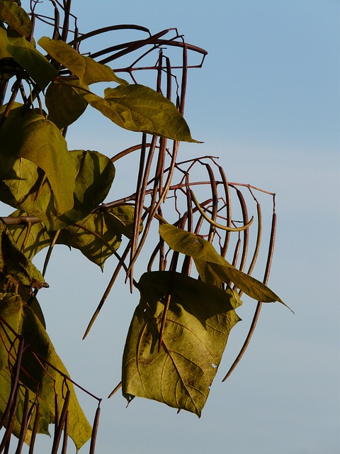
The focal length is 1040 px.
From this vantage point, how far off is the green leaf located at <180, 340>, in m?
1.75 meters

I'd like to know the distance between the spot at pixel <146, 369> and the green leaf located at <180, 340>. In m, please.
0.08 meters

What's the distance to the dark shaded leaf located at <64, 103> from the camera position, in m?
1.65 meters

The long seed pod located at <258, 303> from the dark shaded leaf located at <64, 103>, distance, in m?
0.48 meters

Would you say the long seed pod located at <258, 303> sits under 3 meters away from the camera? Reply YES or NO.
YES

